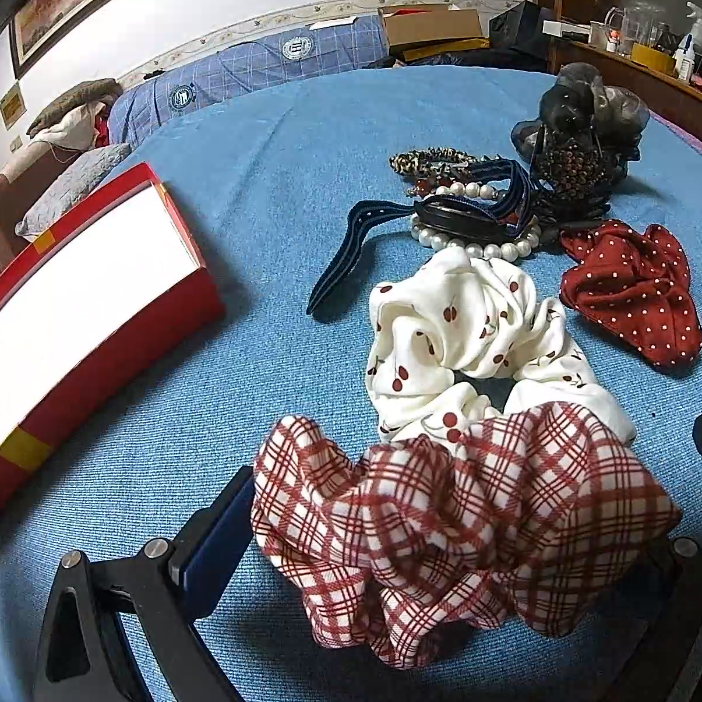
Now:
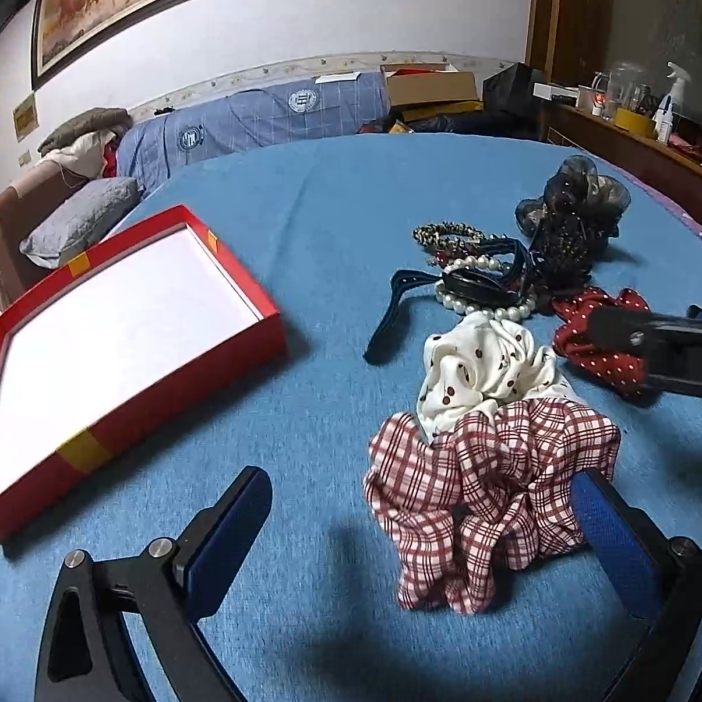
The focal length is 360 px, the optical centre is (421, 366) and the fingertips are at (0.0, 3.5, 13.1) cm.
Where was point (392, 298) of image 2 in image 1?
[349, 237]
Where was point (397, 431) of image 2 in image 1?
[285, 447]
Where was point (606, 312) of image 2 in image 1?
[630, 252]
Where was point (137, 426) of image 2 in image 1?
[71, 414]
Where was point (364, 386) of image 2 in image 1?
[307, 352]
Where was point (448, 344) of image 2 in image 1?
[401, 300]
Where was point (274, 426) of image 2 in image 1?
[202, 408]
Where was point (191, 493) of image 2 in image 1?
[119, 489]
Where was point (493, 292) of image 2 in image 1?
[482, 224]
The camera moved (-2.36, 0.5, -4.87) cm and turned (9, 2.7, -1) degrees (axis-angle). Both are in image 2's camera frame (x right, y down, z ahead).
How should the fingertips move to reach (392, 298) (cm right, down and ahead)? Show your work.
Same point in image 1: (349, 237)
Lens distortion: small
With the camera's turn undone = (349, 237) rotated by (-9, -2.7, 1) degrees = (336, 296)
Parallax in x = 336 − 392 = -56 px
Pixels from centre = 336 − 421 = -85 px
Depth = (focal length × move right − pixels from centre × move ahead) ÷ parallax = (360 × (-2.36) − (-85) × (-4.87)) ÷ (-56) = (-849.6 − 413.95) ÷ (-56) = -1263.55 ÷ (-56) = 22.6 cm
Right of the camera = (x − centre x) × depth ÷ focal length = (392 − 421) × 22.6 ÷ 360 = -1.8 cm
Down from the camera = (y − centre y) × depth ÷ focal length = (298 − 366) × 22.6 ÷ 360 = -4.3 cm
From the fingertips = (right, down, depth) − fingertips = (-1.8, -4.3, 22.6) − (0.0, 3.5, 13.1) = (-1.8, -7.8, 9.5) cm
Would the fingertips close on that exact spot? no
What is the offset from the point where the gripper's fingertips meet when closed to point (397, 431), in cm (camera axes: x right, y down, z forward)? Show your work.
Same point in image 1: (285, 447)
Lens distortion: small
With the camera's turn undone = (285, 447) rotated by (-9, -2.7, 1) degrees = (256, 509)
Parallax in x = 256 − 397 = -141 px
Pixels from centre = 256 − 421 = -165 px
Depth = (focal length × move right − pixels from centre × move ahead) ÷ parallax = (360 × (-2.36) − (-165) × (-4.87)) ÷ (-141) = (-849.6 − 803.55) ÷ (-141) = -1653.15 ÷ (-141) = 11.7 cm
Right of the camera = (x − centre x) × depth ÷ focal length = (397 − 421) × 11.7 ÷ 360 = -0.8 cm
Down from the camera = (y − centre y) × depth ÷ focal length = (431 − 366) × 11.7 ÷ 360 = 2.1 cm
From the fingertips = (right, down, depth) − fingertips = (-0.8, 2.1, 11.7) − (0.0, 3.5, 13.1) = (-0.8, -1.4, -1.4) cm
Would the fingertips close on that exact spot? maybe
